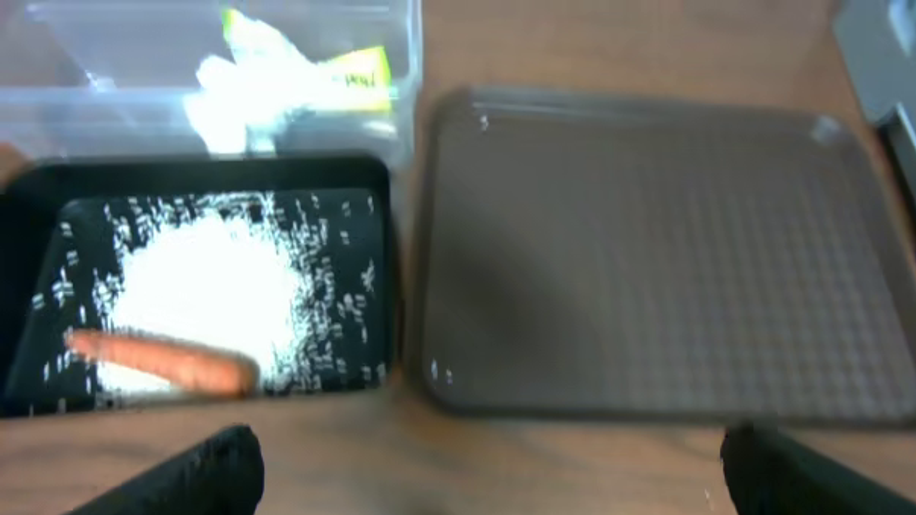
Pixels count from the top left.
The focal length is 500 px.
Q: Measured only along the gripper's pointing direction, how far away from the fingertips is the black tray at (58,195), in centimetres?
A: 29.2
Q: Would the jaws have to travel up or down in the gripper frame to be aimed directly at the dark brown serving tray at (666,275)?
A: down
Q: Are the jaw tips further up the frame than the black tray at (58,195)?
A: no
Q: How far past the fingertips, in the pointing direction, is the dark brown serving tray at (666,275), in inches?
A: 11.2
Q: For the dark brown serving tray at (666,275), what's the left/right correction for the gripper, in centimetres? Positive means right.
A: 14.1
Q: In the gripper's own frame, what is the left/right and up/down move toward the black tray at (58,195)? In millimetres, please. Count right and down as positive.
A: (-332, 39)
